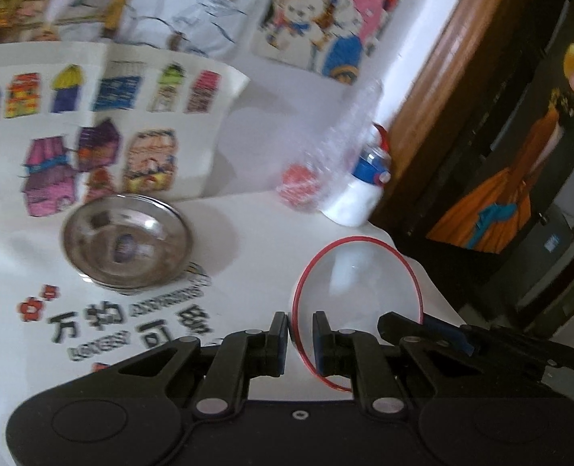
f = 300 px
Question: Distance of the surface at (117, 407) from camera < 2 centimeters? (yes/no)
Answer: No.

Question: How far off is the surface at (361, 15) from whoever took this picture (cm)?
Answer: Roughly 39.8 centimeters.

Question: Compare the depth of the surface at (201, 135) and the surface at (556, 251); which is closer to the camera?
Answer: The surface at (201, 135) is closest.

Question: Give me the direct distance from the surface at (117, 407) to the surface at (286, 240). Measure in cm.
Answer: I'd say 42.7 centimeters.

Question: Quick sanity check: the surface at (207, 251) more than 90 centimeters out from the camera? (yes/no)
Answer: No.

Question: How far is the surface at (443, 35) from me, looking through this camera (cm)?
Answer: The depth is 43.7 centimeters.

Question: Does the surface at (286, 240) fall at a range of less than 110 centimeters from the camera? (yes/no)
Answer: Yes.

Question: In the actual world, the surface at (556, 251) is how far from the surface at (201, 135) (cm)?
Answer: My estimate is 199.2 centimeters.

